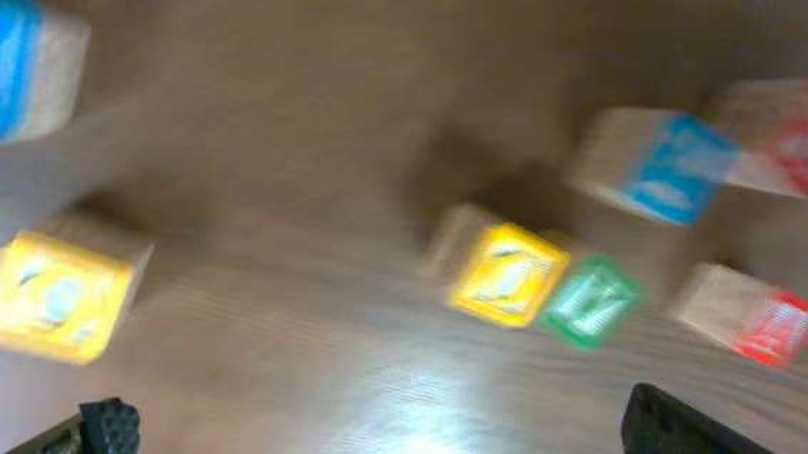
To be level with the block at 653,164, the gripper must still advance 7.8 centimeters.
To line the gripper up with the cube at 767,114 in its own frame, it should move 14.3 centimeters to the right and 4.6 centimeters up.
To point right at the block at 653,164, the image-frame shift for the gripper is up.
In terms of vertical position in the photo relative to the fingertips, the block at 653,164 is further up.
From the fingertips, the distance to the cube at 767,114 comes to 17.9 centimeters.
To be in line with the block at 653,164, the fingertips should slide 9.5 centimeters to the right.
